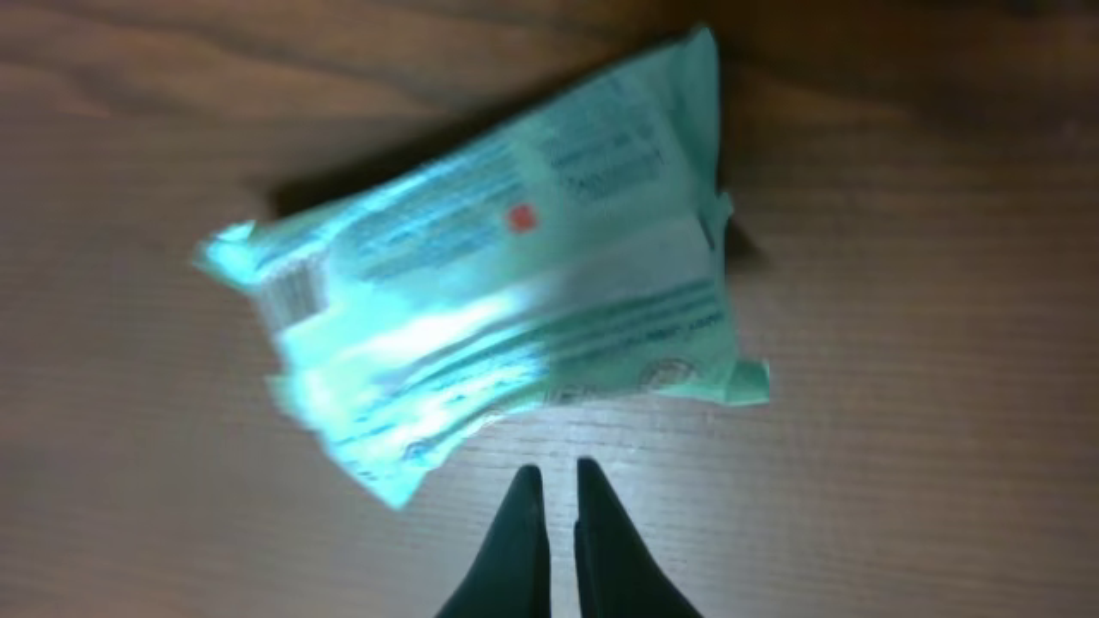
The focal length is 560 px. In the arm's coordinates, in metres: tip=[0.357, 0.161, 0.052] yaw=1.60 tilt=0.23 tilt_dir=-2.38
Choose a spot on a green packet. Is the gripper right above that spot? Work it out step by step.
Green packet: at (498, 327)
Where the gripper would land: (579, 377)
Gap right in the picture ≈ -0.013 m
Gap up in the picture ≈ 0.024 m
Picture right, in the arm's axes = (cos(yaw), sin(yaw)) = (cos(1.60), sin(1.60)) = (-0.029, 1.000)
Picture up, in the arm's axes = (-sin(yaw), cos(yaw)) = (-1.000, -0.029)
Move = gap right · picture right + gap up · picture up = -0.013 · (-0.029, 1.000) + 0.024 · (-1.000, -0.029) = (-0.024, -0.014) m
Goal = tip + move = (0.357, 0.161) + (-0.024, -0.014) = (0.333, 0.147) m
Distance to move = √((-0.024)² + (-0.014)²) = 0.028 m
Lined up (within 0.02 m)? 0.028 ≥ 0.02, so no
